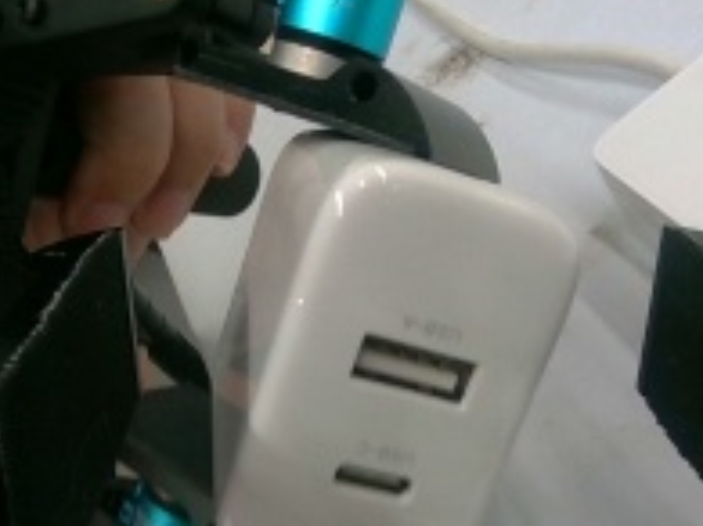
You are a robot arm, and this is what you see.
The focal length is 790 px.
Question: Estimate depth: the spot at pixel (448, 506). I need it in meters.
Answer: 0.083 m

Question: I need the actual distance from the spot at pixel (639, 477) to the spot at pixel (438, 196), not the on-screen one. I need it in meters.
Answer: 0.142 m

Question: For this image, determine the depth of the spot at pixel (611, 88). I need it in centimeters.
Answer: 29.0 cm

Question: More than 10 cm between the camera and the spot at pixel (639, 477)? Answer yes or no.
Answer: yes

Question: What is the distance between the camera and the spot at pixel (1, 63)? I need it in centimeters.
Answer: 13.2 cm

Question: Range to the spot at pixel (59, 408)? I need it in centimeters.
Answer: 8.4 cm

